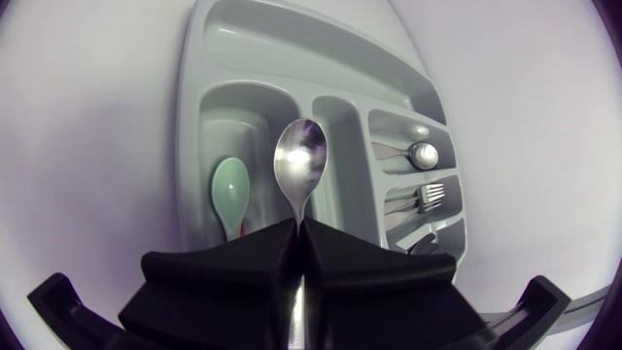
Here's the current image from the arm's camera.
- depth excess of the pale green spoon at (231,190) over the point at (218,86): 2.3 cm
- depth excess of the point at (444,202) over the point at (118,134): 19.3 cm
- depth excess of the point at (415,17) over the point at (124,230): 40.8 cm
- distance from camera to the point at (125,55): 10.0 cm
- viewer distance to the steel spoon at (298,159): 10.9 cm
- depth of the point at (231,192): 12.8 cm
